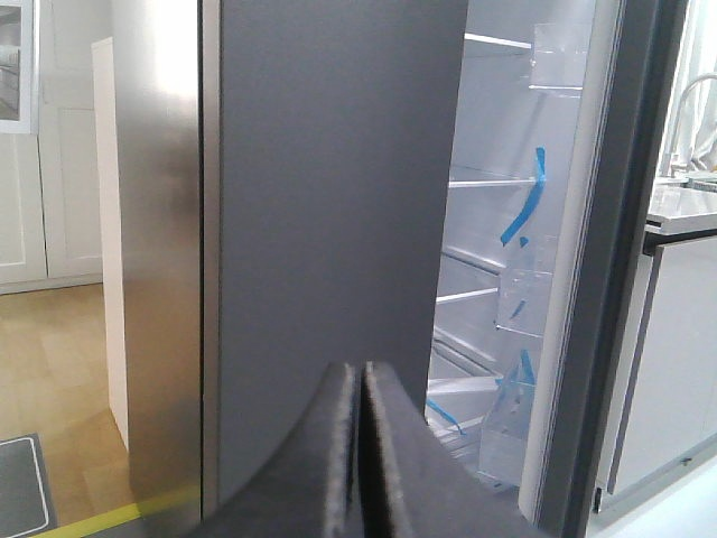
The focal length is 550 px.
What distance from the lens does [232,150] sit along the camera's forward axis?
62.1cm

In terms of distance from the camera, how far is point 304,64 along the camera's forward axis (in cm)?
64.4

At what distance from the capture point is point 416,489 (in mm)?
65

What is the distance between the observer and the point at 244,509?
0.061m

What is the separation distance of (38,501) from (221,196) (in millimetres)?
1187

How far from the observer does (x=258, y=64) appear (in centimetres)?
61.5

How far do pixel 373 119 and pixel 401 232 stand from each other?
0.164 metres

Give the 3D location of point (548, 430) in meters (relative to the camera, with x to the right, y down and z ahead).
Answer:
(0.276, 0.273, 0.808)

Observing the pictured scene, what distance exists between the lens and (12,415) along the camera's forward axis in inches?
66.81

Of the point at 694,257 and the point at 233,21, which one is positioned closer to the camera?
the point at 233,21

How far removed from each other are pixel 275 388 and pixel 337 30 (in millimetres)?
457

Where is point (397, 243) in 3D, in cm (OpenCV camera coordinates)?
(5.3, -0.1, 77.5)

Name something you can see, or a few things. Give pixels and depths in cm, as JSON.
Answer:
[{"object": "closed twin door", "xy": [336, 191], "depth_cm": 70.6}]

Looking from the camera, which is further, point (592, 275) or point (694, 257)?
point (694, 257)

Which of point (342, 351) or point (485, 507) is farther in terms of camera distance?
point (342, 351)

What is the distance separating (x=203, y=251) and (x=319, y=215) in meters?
0.150

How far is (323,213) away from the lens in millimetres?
703

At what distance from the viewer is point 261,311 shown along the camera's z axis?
68.6 centimetres
